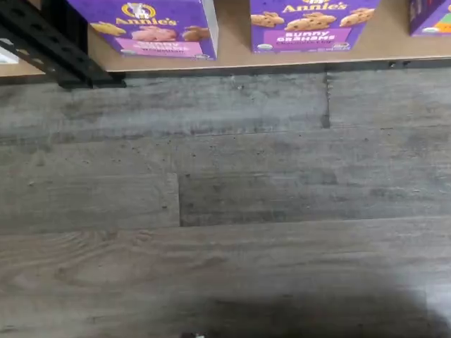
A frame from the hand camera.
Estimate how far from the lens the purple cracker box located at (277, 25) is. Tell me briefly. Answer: Along the camera's viewing axis, the purple cracker box located at (277, 25) is 50.4 cm out.
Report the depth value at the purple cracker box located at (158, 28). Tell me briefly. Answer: The range from the camera to the purple cracker box located at (158, 28) is 48.5 cm.
